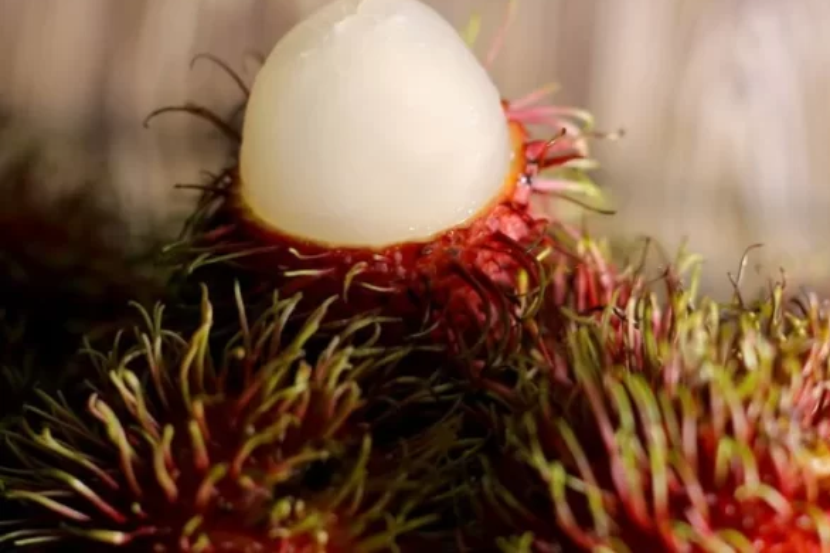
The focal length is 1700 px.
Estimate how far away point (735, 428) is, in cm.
16.1
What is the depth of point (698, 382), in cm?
16.4
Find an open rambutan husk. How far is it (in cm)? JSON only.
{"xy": [428, 270], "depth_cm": 18.8}
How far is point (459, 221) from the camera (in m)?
0.192
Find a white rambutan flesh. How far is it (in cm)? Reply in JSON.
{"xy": [373, 126], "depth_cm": 18.4}
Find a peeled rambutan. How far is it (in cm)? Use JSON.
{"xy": [391, 175], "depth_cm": 18.5}
